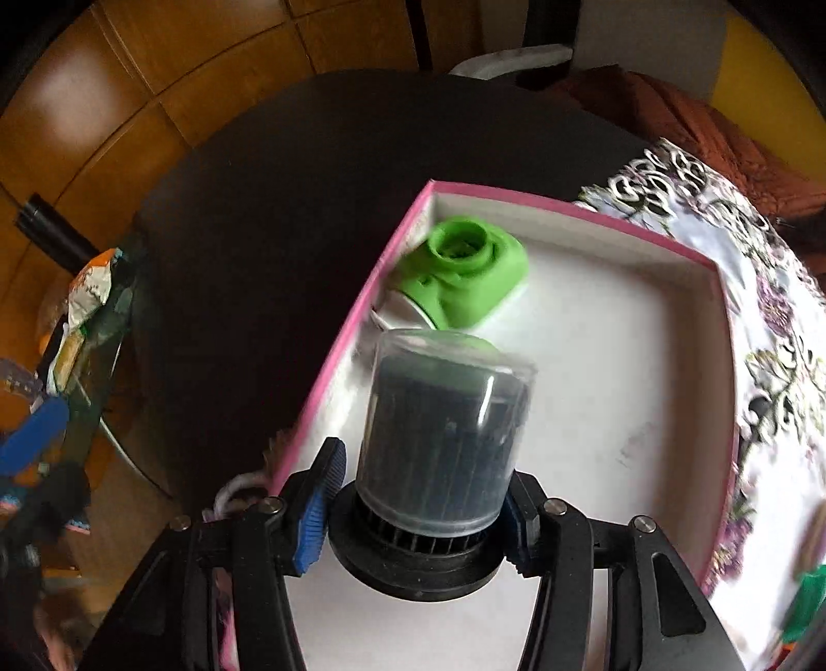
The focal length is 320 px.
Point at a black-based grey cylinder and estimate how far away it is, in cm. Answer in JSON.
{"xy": [448, 399], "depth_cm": 7.1}
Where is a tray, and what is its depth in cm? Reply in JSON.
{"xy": [618, 313], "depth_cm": 14.7}
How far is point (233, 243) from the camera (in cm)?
23.6
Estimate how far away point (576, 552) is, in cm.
5.7
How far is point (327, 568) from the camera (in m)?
0.126
